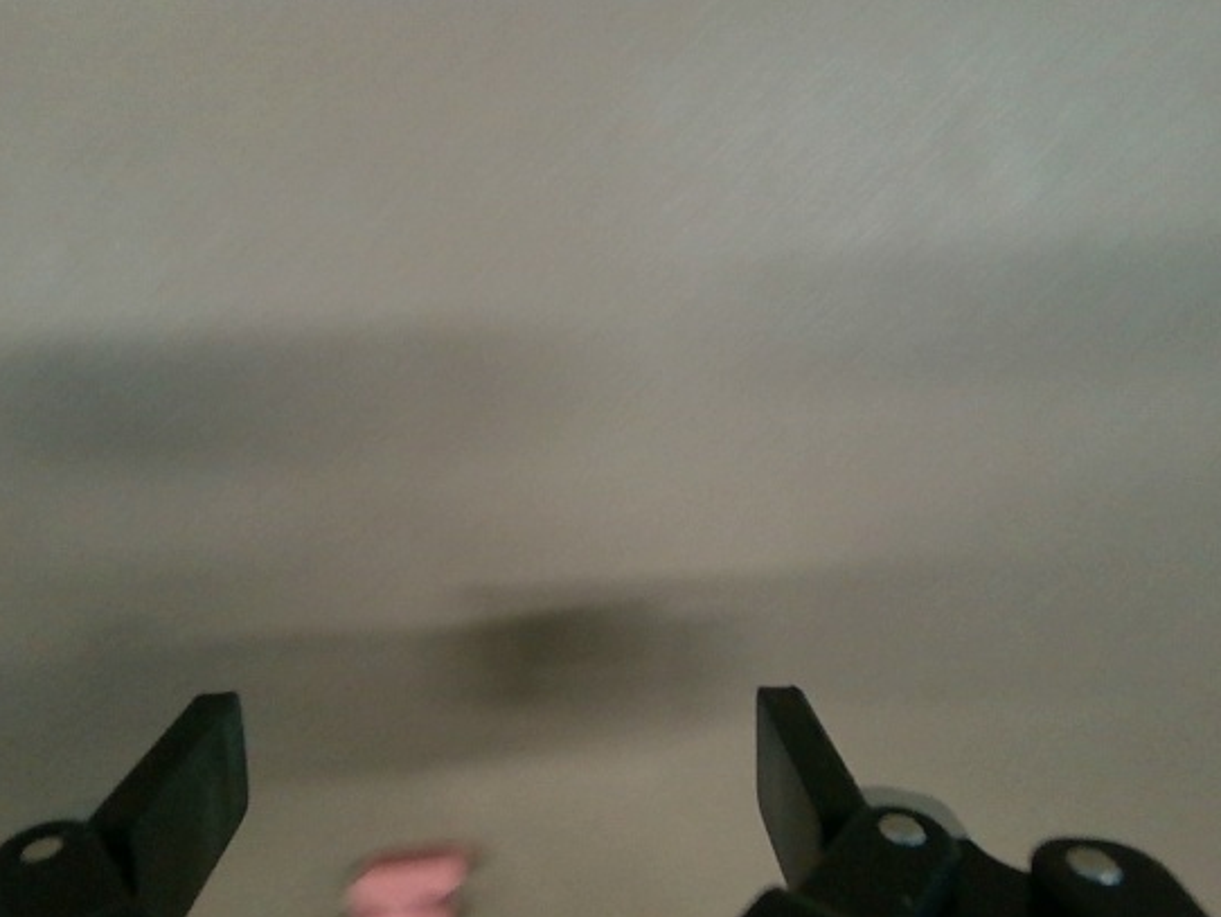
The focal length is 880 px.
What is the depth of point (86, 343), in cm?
19.9
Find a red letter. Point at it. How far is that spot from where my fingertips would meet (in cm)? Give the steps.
Where the fingertips would meet: at (501, 701), depth ≈ 16.4 cm
Red letter: at (408, 884), depth ≈ 20.8 cm
Ahead = object depth - fingertip depth = 20.8 - 16.4 = 4.4 cm
Right of the fingertips ≈ -2.5 cm
Down from the fingertips ≈ 6.1 cm
Straight-line distance = √(ahead² + right² + down²) = √(4.4² + (-2.5)² + 6.1²) = 7.9 cm
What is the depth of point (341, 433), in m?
0.201
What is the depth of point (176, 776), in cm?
12.2
